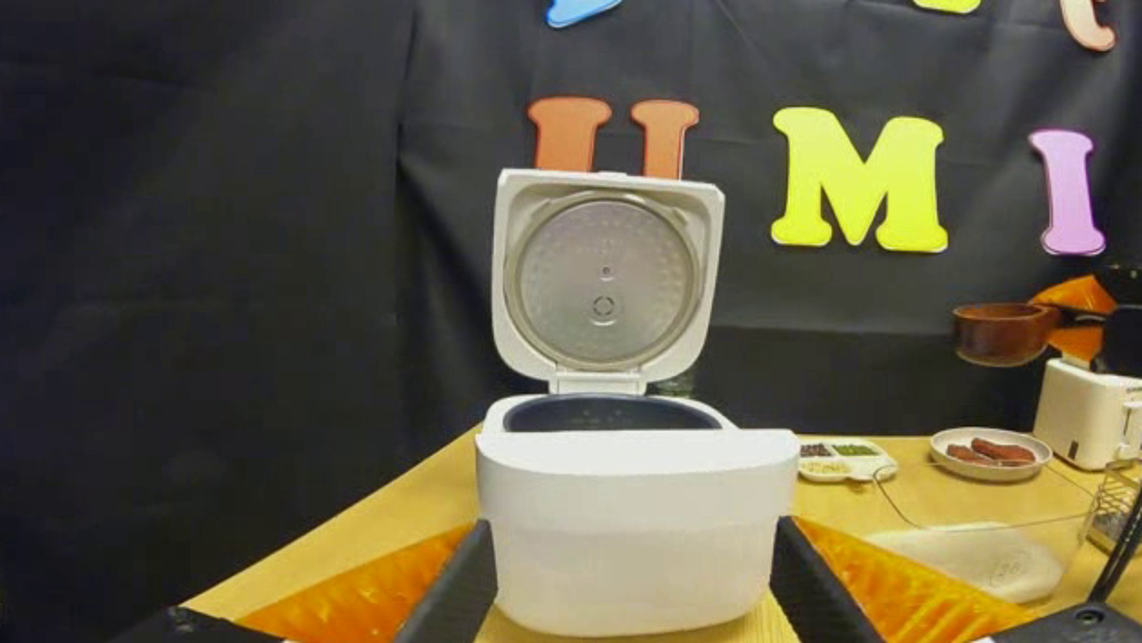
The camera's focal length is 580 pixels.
### Which of the plate at (957,435) and the lid at (603,235) is at the front, depth-wise?
[a] the plate
[b] the lid
b

### Wider than 6 inches? I mean the lid at (603,235).
[a] No
[b] Yes
b

